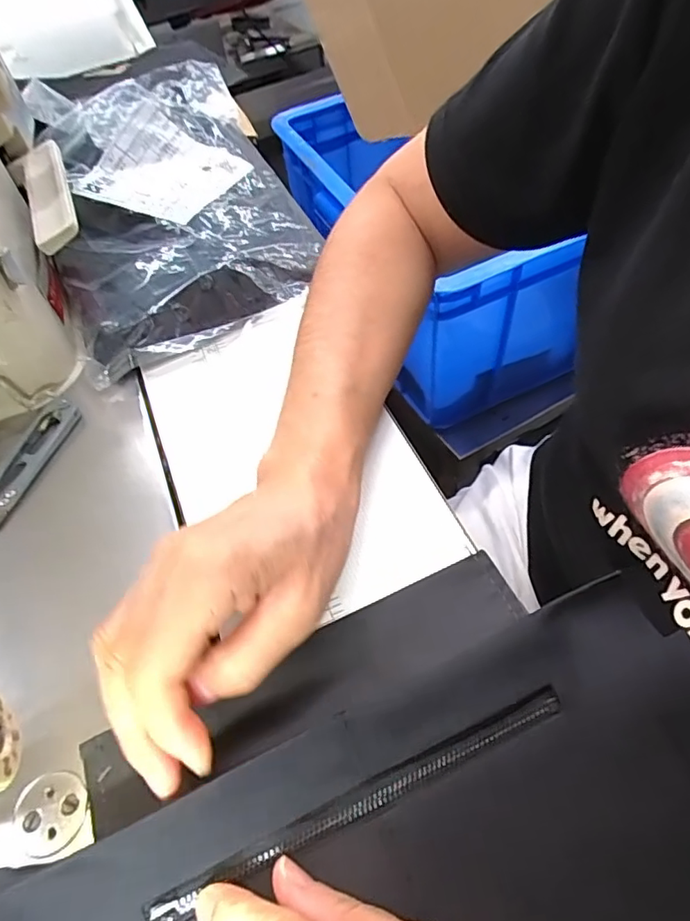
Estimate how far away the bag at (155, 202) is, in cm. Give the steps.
Edge pixels: (33, 82), (133, 370)
Physical span ≈ 20.6 cm
Span in pixels = sqrt((133 - 33)^2 + (370 - 82)^2) = 305 px
Focal length ≈ 550 px
Depth = focal length * physical span / span in pixels = 550 * 20.6 / 305 = 37.1 cm
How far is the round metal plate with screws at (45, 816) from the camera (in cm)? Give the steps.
Edge pixels: (51, 772), (50, 860)
Physical span ≈ 3.2 cm
Span in pixels = sqrt((51 - 50)^2 + (860 - 772)^2) = 88 px
Depth = focal length * physical span / span in pixels = 550 * 3.2 / 88 = 20.0 cm
